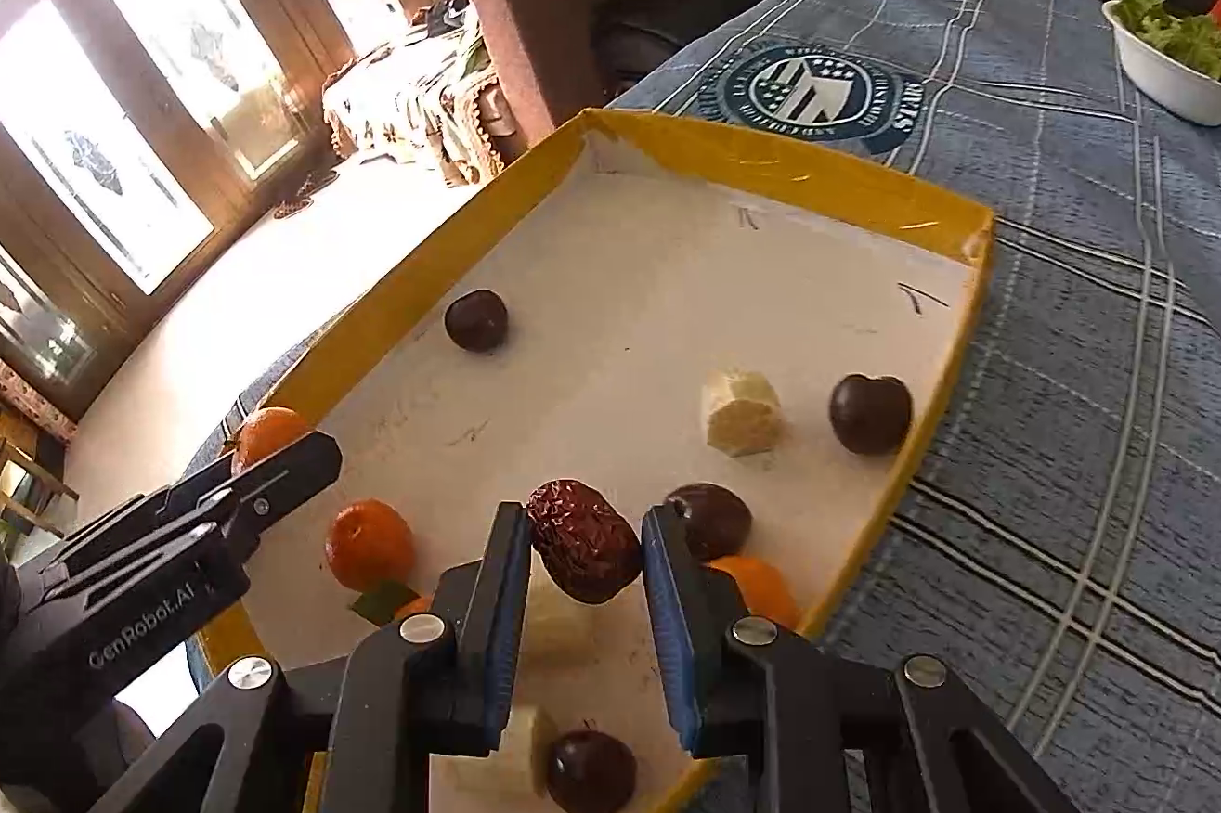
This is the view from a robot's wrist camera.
Looking from the bottom of the picture upward, is the wrinkled red date seen earlier than the pale fruit chunk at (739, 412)?
A) no
B) yes
B
Counting pixel rows from the top of the image, which of the wrinkled red date or the pale fruit chunk has the lower row index?
A) the wrinkled red date
B) the pale fruit chunk
B
